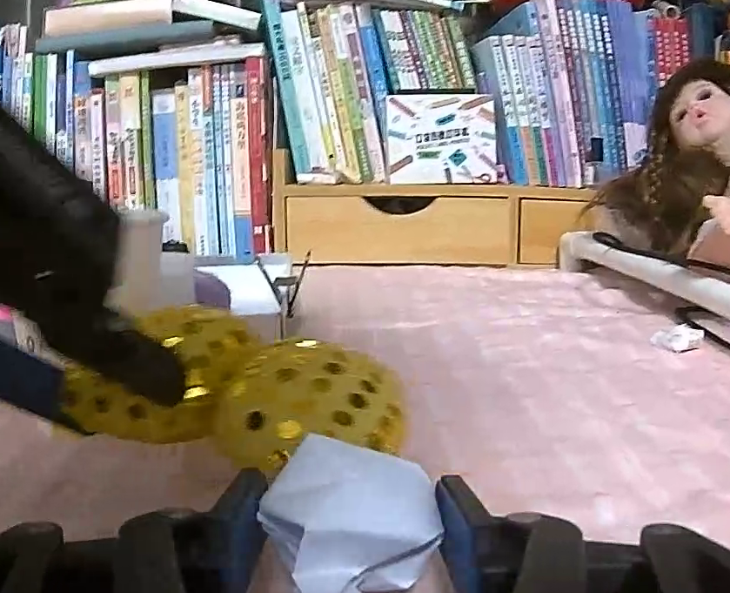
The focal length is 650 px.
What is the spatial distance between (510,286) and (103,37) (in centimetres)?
52.0

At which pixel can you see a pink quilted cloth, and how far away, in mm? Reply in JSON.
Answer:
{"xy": [530, 367], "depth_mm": 346}

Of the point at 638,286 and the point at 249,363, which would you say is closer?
the point at 249,363

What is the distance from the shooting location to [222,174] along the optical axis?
706mm

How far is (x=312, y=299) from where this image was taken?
20.59 inches

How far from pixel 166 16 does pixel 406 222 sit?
364 millimetres

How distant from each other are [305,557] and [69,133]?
686 mm

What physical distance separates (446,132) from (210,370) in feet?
1.739

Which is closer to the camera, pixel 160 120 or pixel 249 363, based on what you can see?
pixel 249 363

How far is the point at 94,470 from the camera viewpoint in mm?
224

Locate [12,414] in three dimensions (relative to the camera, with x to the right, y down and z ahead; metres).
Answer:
(-0.165, 0.054, 0.269)

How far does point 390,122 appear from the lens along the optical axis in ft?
2.196

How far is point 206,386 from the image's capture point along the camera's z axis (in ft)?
0.655

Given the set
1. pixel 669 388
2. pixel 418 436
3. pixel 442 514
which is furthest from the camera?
pixel 669 388

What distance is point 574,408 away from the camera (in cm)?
28.5

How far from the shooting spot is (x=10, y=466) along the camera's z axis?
0.725 feet

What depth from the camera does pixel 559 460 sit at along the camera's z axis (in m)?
0.234

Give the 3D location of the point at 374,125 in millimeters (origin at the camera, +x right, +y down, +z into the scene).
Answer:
(11, -195, 727)
